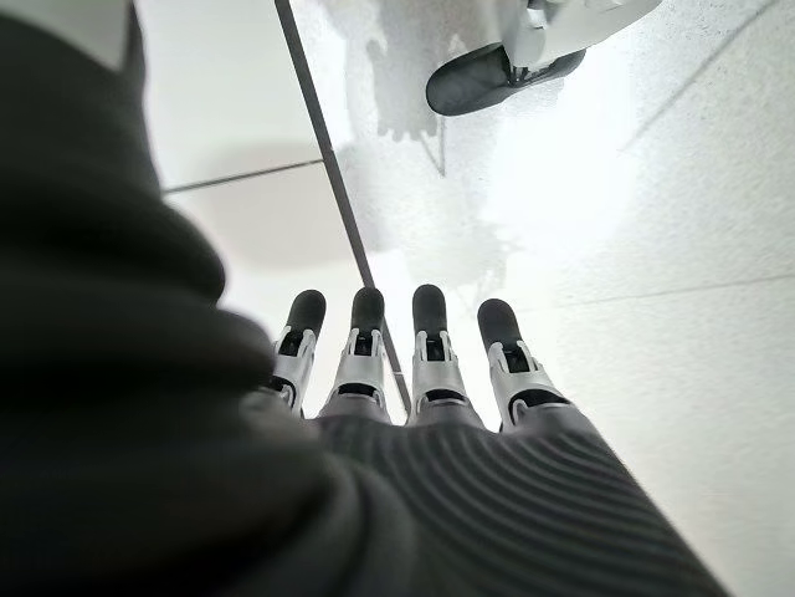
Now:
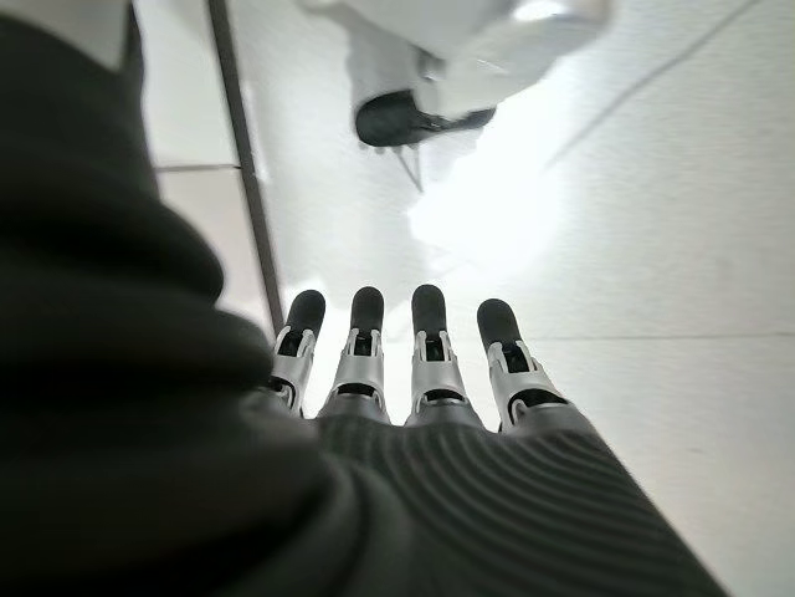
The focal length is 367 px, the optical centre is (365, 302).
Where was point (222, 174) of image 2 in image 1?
[313, 170]
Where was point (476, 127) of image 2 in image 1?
[561, 76]
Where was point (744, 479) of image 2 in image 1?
out of view
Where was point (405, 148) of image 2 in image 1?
[485, 111]
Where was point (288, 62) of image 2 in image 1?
[357, 50]
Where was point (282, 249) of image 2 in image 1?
[367, 236]
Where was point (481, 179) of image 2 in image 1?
[572, 129]
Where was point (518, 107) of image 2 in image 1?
[607, 44]
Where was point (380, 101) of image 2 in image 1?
[456, 63]
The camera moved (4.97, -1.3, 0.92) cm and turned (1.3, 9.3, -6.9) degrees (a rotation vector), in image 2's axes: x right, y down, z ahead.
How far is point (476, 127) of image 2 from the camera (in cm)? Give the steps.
Same point in image 1: (561, 76)
Lens distortion: small
Without the rotation = (561, 76) rotated by (-1.3, -9.3, 6.9) degrees = (511, 123)
Shift in x = 511 - 476 = 35 px
Pixels from centre = 511 - 365 = 146 px
Depth = (focal length · move right - pixels from centre · move ahead) / shift = (367 · 4.97 - 146 · 0.92) / 35 = (1823.99 - 134.32) / 35 = 1689.67 / 35 = 48.3 cm
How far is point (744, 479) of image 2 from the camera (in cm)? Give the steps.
Same point in image 1: out of view, so can't triangulate
Depth by eye ≈ 58.1 cm
